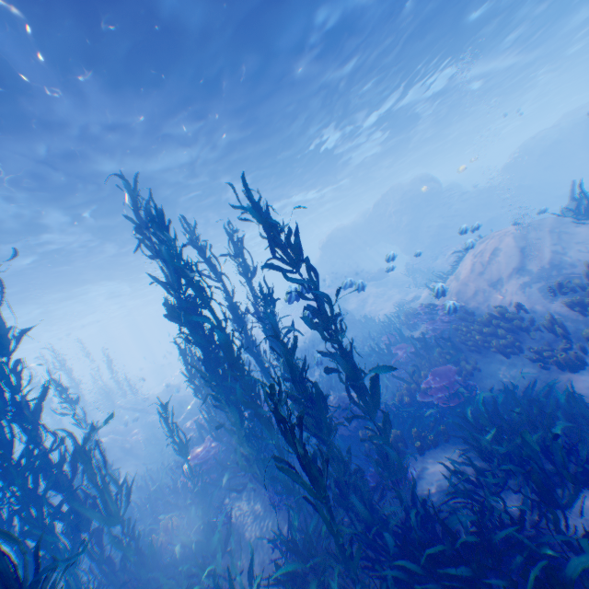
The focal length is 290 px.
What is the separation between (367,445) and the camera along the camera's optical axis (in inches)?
315

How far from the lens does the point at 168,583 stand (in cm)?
571

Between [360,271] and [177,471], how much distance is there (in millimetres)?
28111

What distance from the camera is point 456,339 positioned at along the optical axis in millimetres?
9961

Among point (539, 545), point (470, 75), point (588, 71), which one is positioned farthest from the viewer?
point (588, 71)

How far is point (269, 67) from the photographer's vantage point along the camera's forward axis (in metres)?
10.8

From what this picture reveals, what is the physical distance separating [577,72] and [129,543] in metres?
50.7

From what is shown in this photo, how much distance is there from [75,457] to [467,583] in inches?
277

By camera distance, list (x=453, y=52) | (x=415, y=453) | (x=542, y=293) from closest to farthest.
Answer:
(x=415, y=453)
(x=542, y=293)
(x=453, y=52)

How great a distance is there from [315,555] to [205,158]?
51.7 feet

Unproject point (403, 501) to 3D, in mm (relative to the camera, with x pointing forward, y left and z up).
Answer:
(5371, -1989, -3768)

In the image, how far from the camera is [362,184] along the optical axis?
123 ft

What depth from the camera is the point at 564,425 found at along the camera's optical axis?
5.77 m

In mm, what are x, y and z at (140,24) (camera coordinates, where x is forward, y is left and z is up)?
(7379, 3862, 6768)

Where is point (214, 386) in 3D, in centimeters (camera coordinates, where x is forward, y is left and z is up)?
(681, 184, -212)

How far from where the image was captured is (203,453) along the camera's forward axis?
9.62 metres

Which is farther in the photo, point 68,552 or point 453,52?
point 453,52

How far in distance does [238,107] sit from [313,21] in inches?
159

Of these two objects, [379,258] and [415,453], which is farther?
[379,258]

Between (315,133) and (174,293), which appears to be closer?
(174,293)

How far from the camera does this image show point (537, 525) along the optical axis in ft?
14.4

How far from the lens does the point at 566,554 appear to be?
144 inches

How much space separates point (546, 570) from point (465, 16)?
18.8m
